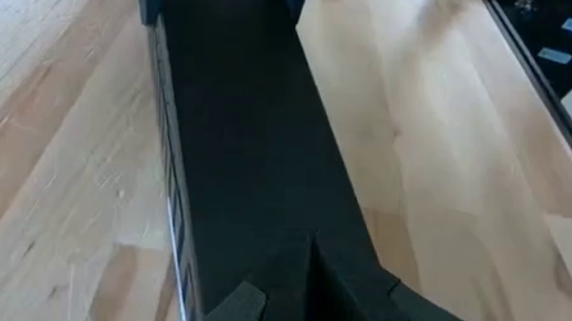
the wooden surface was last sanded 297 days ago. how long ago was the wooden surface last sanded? 297 days ago
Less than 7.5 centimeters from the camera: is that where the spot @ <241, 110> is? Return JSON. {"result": false}
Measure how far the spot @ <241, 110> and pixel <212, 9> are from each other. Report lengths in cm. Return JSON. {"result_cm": 5.0}
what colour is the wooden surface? light tan
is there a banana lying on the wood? no, there isn't
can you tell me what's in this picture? a long black object with a flat top stands on a light wooden surface, with dark gripper parts at the bottom edge and part of another dark object in the top right corner.
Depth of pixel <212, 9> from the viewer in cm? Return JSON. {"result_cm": 15.6}
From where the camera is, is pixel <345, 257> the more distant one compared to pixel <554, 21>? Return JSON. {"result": false}
